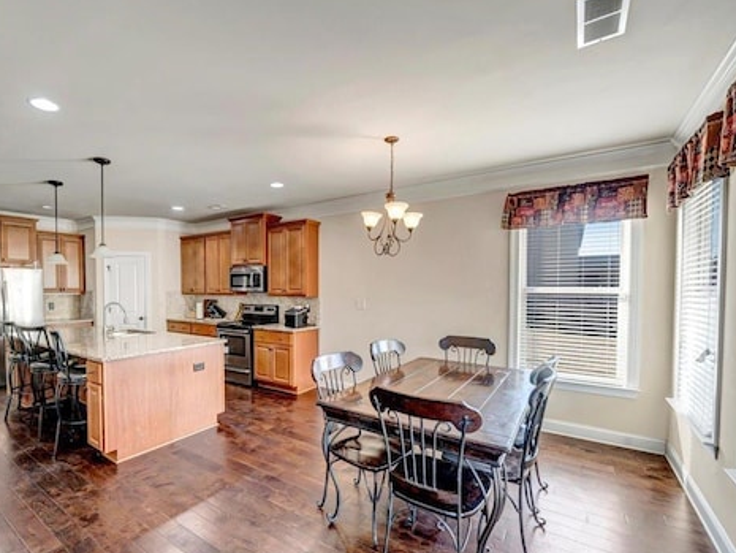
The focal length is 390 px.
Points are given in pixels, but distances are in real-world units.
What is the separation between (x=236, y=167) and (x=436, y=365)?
8.39 feet

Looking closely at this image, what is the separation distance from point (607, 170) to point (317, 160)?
2.52 metres

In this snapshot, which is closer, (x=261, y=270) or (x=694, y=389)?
(x=694, y=389)

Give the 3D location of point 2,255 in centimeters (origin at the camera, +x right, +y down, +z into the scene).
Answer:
(-520, -29, 498)

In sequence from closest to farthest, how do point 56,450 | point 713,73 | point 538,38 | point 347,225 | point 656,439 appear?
1. point 538,38
2. point 713,73
3. point 56,450
4. point 656,439
5. point 347,225

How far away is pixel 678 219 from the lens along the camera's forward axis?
3.48 m

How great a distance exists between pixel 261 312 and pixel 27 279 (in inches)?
131

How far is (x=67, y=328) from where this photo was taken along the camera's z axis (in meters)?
4.84

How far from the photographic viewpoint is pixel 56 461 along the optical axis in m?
2.78

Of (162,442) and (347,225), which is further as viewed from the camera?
(347,225)

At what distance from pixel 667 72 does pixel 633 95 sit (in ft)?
0.87

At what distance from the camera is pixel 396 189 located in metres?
4.70

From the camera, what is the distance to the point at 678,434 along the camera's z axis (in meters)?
3.18

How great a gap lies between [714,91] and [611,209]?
1.22m

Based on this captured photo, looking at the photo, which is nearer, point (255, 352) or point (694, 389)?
point (694, 389)

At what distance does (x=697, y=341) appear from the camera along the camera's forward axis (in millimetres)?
2962

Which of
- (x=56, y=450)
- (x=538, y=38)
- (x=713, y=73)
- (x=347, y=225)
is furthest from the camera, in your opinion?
(x=347, y=225)

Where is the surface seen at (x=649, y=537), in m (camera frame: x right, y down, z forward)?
(1.55, 1.47, 2.34)

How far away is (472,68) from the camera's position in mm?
2180

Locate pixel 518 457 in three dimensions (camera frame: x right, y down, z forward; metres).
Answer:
(0.81, 1.01, 2.26)

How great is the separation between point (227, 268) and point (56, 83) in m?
4.20

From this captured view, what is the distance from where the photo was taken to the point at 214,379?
12.3 feet

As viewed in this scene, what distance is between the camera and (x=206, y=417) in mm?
3637
